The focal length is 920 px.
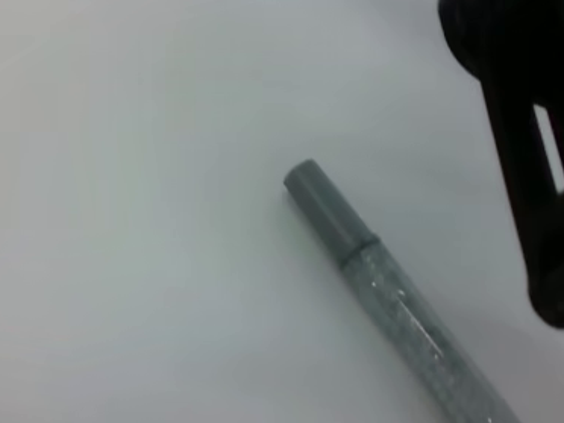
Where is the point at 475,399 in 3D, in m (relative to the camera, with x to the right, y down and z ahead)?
(0.050, 0.049, 0.241)

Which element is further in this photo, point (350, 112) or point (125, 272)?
point (350, 112)

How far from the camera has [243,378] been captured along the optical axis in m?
0.24

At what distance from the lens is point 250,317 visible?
250 millimetres

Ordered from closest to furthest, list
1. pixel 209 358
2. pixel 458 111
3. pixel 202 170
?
pixel 209 358 < pixel 202 170 < pixel 458 111

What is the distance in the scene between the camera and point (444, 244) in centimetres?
27.9

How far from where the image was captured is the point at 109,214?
258 mm

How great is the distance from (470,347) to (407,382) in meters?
0.02

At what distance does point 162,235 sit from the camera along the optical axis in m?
0.26

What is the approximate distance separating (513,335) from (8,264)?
0.468ft

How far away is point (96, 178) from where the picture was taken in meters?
0.26

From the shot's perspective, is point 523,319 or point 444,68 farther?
point 444,68

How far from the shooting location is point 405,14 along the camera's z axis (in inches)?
13.15

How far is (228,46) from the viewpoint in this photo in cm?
30.5

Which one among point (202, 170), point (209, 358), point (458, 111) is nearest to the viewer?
point (209, 358)

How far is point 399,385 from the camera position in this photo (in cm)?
24.9

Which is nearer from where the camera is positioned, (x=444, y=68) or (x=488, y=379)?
(x=488, y=379)

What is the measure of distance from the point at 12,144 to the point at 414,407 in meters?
0.14

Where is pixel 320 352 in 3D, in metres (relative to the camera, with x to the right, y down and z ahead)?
(0.010, 0.038, 0.249)

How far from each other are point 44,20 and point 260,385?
0.14 m

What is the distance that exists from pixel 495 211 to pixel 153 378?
4.83 inches

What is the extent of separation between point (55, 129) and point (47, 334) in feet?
0.22

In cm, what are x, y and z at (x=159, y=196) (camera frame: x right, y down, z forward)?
(-3.5, -0.4, 26.5)
